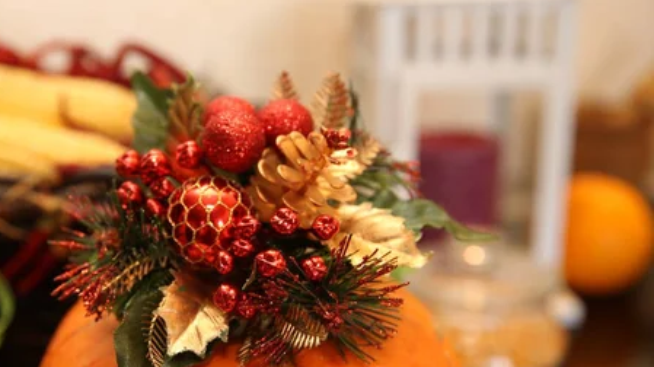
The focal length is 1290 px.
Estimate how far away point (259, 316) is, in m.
0.529
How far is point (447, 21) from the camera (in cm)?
100.1
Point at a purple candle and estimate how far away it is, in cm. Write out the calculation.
Location: (462, 174)
Edges: (440, 131), (485, 225)
Size in the image = √((485 - 440)² + (225 - 131)²) = 104 px
Real size ≈ 8.9 cm
Depth = focal length × real size / size in the image = 1290 × 8.9 / 104 = 110.4 cm
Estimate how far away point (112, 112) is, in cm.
81.7
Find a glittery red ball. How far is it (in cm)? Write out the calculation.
Location: (206, 216)
Edges: (187, 259), (225, 179)
Size in the image = √((225 - 187)² + (259 - 179)²) = 89 px
Real size ≈ 3.5 cm
Depth = focal length × real size / size in the image = 1290 × 3.5 / 89 = 50.7 cm
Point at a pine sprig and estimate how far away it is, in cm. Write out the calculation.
Location: (327, 308)
Edges: (243, 347), (402, 286)
Size in the image = √((402 - 243)² + (347 - 286)²) = 170 px
Real size ≈ 6.9 cm
Depth = focal length × real size / size in the image = 1290 × 6.9 / 170 = 52.4 cm
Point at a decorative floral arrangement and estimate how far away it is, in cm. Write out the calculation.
Location: (246, 230)
Edges: (60, 277), (430, 201)
Size in the image = √((430 - 60)² + (277 - 201)²) = 378 px
Real size ≈ 15.5 cm
Depth = focal length × real size / size in the image = 1290 × 15.5 / 378 = 52.9 cm
